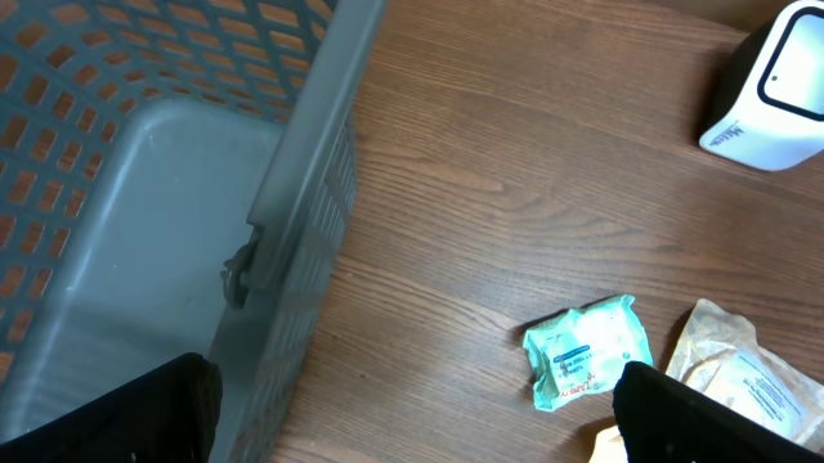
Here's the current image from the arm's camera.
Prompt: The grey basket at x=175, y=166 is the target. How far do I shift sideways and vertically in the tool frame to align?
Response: 8.9 inches to the left, 1.8 inches down

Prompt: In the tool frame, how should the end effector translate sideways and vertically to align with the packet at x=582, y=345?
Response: 5.9 inches to the right, 7.0 inches down

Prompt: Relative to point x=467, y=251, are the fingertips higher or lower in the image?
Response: lower

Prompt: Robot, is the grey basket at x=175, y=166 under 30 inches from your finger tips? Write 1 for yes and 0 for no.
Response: 1

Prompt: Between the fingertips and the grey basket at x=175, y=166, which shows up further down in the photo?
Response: the fingertips

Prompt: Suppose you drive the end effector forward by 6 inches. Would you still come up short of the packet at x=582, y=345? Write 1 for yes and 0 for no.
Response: 1

